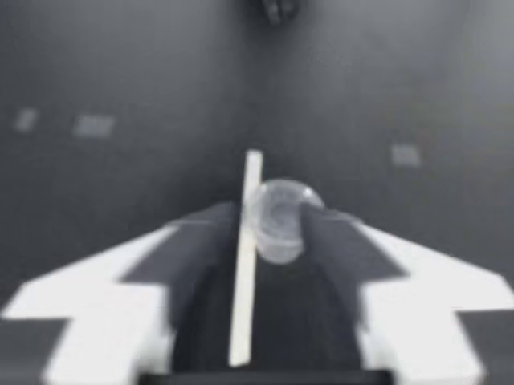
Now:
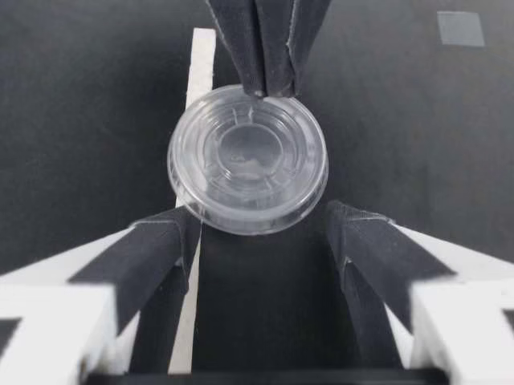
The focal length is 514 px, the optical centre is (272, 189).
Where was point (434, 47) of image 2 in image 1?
[389, 165]
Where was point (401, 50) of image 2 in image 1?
[369, 166]
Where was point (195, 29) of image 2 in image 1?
[250, 152]
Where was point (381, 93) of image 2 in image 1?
[357, 190]
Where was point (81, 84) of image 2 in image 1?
[186, 180]
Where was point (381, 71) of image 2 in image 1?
[357, 178]
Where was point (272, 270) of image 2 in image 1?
[294, 282]
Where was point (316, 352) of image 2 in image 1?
[318, 325]
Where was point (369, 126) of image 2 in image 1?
[350, 208]
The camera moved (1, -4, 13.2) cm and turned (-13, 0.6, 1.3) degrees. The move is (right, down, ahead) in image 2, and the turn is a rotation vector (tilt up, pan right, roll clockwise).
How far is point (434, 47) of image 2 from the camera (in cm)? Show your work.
In image 1: (389, 165)
Lens distortion: small
Corrected for the turn = (389, 165) rotated by (13, -0.6, -1.3) degrees = (386, 42)
Parallax in x = 386 - 434 = -48 px
Pixels from centre = 386 - 272 = 114 px
Depth = (focal length * move right - pixels from centre * move ahead) / parallax = (514 * 1 - 114 * 13.2) / (-48) = (514 - 1504.8) / (-48) = -990.8 / (-48) = 20.6 cm
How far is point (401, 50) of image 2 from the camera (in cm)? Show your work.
In image 1: (369, 166)
Lens distortion: small
Corrected for the turn = (369, 166) rotated by (13, -0.6, -1.3) degrees = (365, 44)
Parallax in x = 365 - 401 = -36 px
Pixels from centre = 365 - 272 = 93 px
Depth = (focal length * move right - pixels from centre * move ahead) / parallax = (514 * 1 - 93 * 13.2) / (-36) = (514 - 1227.6) / (-36) = -713.6 / (-36) = 19.8 cm
